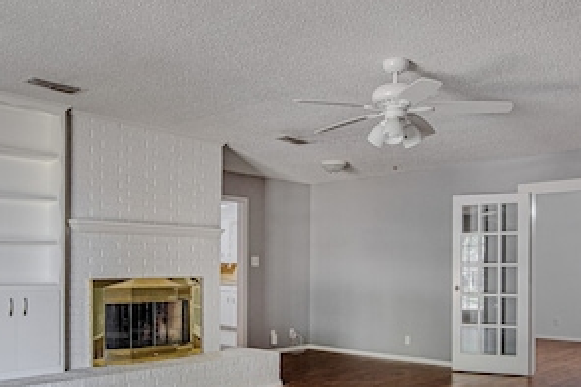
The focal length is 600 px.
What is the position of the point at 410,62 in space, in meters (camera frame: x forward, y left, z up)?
(3.92, -0.74, 0.79)

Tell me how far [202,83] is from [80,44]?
0.96 metres

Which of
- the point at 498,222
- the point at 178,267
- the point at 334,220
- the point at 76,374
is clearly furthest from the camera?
the point at 334,220

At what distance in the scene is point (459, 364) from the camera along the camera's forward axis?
6.95 m

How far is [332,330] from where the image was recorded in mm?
8463

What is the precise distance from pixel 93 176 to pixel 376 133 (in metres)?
2.51

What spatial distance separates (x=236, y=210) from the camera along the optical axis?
814cm

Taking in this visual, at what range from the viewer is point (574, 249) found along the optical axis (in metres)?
10.3

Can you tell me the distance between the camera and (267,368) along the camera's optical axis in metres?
5.77

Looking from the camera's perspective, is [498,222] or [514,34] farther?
[498,222]

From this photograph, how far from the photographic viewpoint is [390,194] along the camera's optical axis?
8083mm

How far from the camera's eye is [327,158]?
7.19 metres

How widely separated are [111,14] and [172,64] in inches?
29.8

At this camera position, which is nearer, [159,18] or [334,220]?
[159,18]

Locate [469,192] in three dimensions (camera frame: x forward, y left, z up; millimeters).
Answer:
(7288, -2137, -28)

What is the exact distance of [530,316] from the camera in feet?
21.8

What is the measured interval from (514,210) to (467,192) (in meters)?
0.64

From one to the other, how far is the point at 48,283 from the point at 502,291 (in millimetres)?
4891

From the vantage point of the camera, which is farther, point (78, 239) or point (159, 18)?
point (78, 239)

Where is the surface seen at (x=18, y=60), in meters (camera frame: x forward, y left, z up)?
(3.96, 1.73, 0.82)

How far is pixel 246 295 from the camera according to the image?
7869mm

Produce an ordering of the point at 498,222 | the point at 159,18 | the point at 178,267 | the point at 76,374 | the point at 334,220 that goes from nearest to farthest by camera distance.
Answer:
the point at 159,18
the point at 76,374
the point at 178,267
the point at 498,222
the point at 334,220

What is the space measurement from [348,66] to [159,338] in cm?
301
